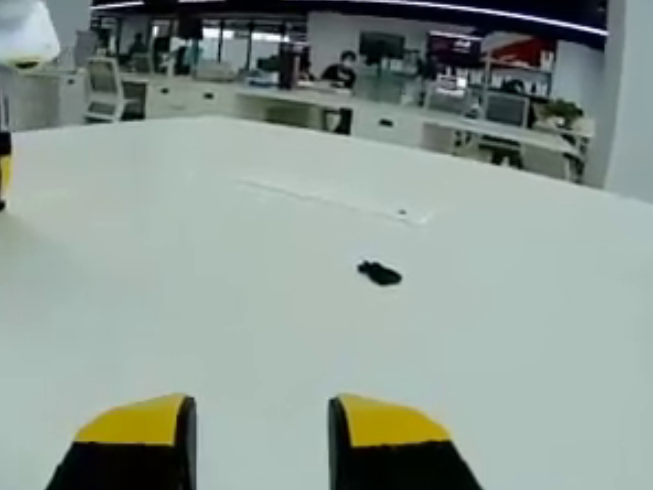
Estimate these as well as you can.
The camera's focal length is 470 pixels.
- How far is the spot at pixel x=404, y=60 from me, looking through this camera (inches)? Roughly is fine. Format: JSON
- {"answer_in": 162}
- Which one's nearer, the table at x=552, y=380 or the strip at x=332, y=197? Format: JSON
- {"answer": "table"}
- Calculate the distance from the strip at x=332, y=197 to the table at x=552, y=380. [inches] Roughly is fine. Format: JSON
- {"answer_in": 14}
- In this picture, how far from the camera is the buckle at x=380, y=272 (inches)? Roughly is fine. Format: JSON
- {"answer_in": 13}
- what depth is the spot at pixel x=365, y=118 at
[inches] Roughly is fine. Format: JSON
- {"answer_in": 95}
- What distance is the spot at pixel x=18, y=301 from the camera at (inches)? Roughly is fine. Format: JSON
- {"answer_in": 9}
